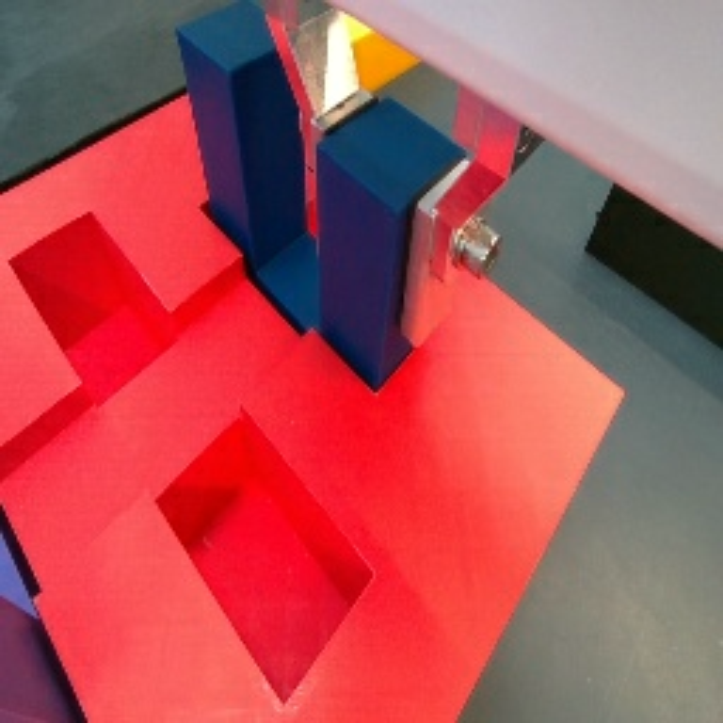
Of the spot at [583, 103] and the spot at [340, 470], the spot at [583, 103] is higher.
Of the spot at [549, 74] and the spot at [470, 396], the spot at [549, 74] is higher.
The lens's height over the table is 6.9 in.
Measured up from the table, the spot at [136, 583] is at 2.0 in.
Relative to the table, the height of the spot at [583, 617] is 0.0 in.
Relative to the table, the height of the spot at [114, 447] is 1.6 in.
